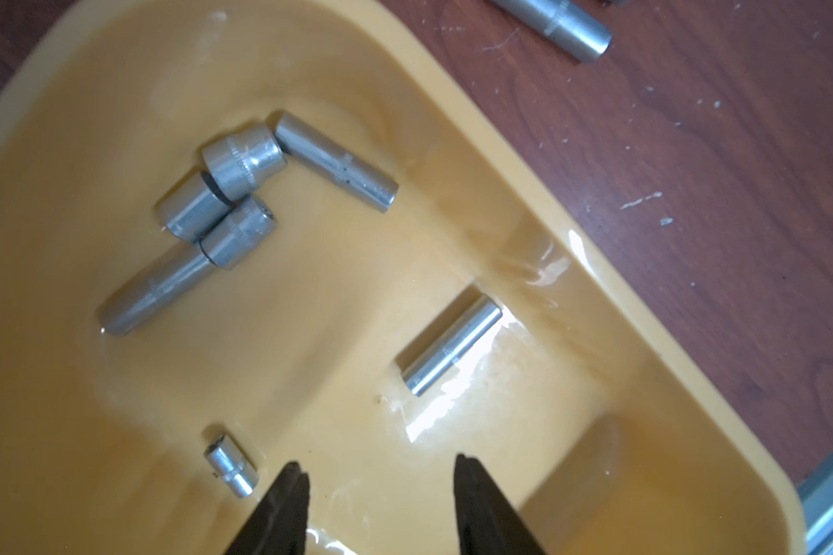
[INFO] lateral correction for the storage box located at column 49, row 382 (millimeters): left: 113
